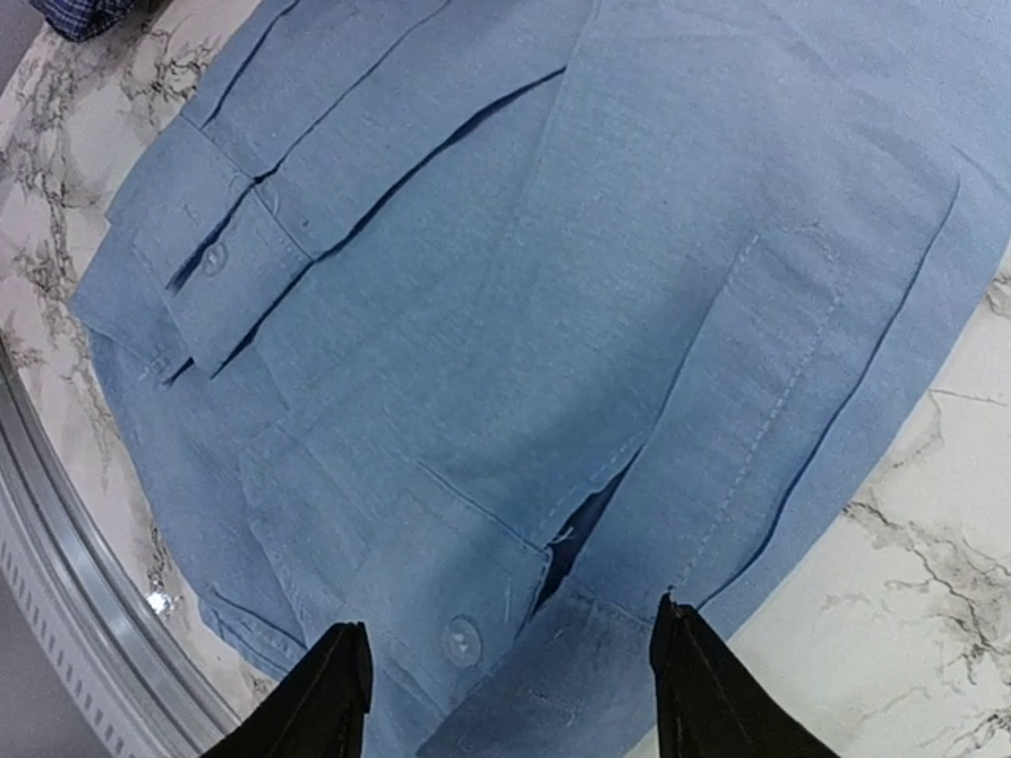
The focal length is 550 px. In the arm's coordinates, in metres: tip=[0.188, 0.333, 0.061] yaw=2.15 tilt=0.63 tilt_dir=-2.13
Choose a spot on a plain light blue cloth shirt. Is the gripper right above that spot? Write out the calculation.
Plain light blue cloth shirt: pixel (451, 264)
Spot straight below the gripper: (535, 603)
Gap right in the image ~ -0.026 m
Gap up in the image ~ 0.090 m
Image right, in the arm's axes = (cos(yaw), sin(yaw)) = (cos(2.15), sin(2.15)) = (-0.547, 0.837)
Image up, in the arm's axes = (-sin(yaw), cos(yaw)) = (-0.837, -0.547)
Move = gap right * image right + gap up * image up = -0.026 * (-0.547, 0.837) + 0.090 * (-0.837, -0.547) = (-0.061, -0.071) m
New position = tip + move = (0.188, 0.333) + (-0.061, -0.071) = (0.127, 0.262) m
Length of the move = sqrt((-0.061)**2 + (-0.071)**2) = 0.094 m
Lined up (within 0.02 m)? 0.094 >= 0.02, so no
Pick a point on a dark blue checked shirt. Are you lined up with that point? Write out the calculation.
Dark blue checked shirt: pixel (79, 19)
Spot straight below the gripper: (535, 603)
Gap right in the image ~ -0.242 m
Gap up in the image ~ 0.264 m
Image right, in the arm's axes = (cos(yaw), sin(yaw)) = (cos(2.15), sin(2.15)) = (-0.547, 0.837)
Image up, in the arm's axes = (-sin(yaw), cos(yaw)) = (-0.837, -0.547)
Move = gap right * image right + gap up * image up = -0.242 * (-0.547, 0.837) + 0.264 * (-0.837, -0.547) = (-0.089, -0.347) m
New position = tip + move = (0.188, 0.333) + (-0.089, -0.347) = (0.099, -0.014) m
Length of the move = sqrt((-0.089)**2 + (-0.347)**2) = 0.358 m
Lined up (within 0.02 m)? 0.358 >= 0.02, so no
